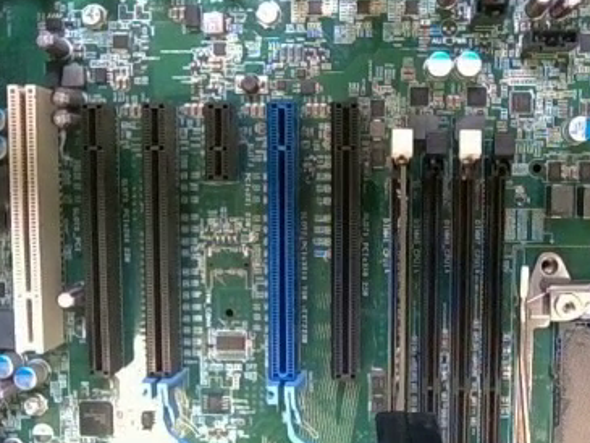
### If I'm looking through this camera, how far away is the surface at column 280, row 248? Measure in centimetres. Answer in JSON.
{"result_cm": 20.9}

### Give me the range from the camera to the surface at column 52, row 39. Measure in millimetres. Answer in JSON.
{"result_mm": 210}

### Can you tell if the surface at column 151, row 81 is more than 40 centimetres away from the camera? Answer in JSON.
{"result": false}

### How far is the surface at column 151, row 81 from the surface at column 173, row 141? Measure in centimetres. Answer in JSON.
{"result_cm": 2.2}

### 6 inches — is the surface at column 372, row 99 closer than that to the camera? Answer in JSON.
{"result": false}

